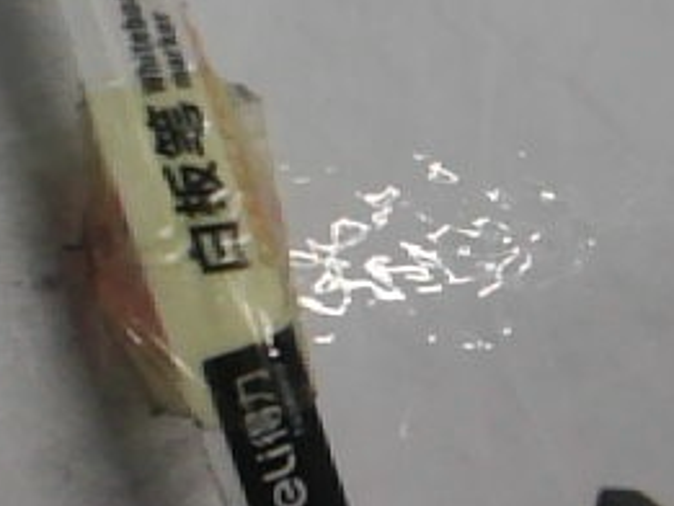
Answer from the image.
the marker at x=187, y=241 range from camera: 0.144 m
range to the surface at x=646, y=318: 0.222 m
depth of the surface at x=435, y=422: 0.191 m
farther of the surface at x=246, y=86 and the surface at x=156, y=256: the surface at x=246, y=86
